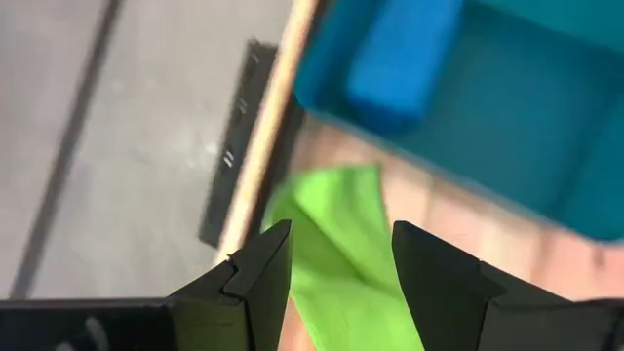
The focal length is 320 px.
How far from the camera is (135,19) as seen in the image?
4.195 feet

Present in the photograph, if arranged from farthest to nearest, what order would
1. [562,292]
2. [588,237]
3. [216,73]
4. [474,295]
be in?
[216,73] > [562,292] > [588,237] > [474,295]

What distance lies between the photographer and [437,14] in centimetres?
25.8

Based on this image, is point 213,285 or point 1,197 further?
point 1,197

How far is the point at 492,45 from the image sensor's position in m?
0.286

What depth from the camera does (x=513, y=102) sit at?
0.280 meters

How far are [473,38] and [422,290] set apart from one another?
0.286 meters

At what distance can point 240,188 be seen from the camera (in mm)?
302

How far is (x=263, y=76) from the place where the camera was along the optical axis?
0.657 m

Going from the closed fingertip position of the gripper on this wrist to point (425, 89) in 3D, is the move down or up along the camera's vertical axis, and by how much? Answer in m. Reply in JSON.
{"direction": "up", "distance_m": 0.092}

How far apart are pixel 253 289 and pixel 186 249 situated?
1225mm

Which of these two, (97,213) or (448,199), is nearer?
(448,199)

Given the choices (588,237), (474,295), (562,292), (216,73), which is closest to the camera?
(474,295)

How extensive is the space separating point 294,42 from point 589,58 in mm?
261

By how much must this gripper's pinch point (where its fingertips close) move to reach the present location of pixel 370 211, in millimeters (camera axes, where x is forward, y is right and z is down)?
(175, 41, 10)

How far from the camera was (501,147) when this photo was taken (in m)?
0.277

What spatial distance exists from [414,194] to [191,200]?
1.057 metres

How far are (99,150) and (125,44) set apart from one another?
1.461 ft

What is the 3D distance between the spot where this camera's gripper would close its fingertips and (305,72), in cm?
16.2

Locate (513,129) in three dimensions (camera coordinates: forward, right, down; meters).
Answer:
(0.278, 0.176, -0.044)

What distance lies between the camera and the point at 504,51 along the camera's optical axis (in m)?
0.284

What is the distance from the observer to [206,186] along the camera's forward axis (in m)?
1.177

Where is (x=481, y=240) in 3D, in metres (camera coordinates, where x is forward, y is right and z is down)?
(0.273, 0.145, 0.054)

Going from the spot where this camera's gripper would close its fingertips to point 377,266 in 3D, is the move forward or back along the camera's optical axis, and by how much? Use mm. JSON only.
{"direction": "forward", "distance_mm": 154}

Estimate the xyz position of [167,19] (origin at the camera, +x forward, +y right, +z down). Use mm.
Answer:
(1258, -593, -639)

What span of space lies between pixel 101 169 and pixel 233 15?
803mm

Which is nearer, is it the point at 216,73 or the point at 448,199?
the point at 448,199
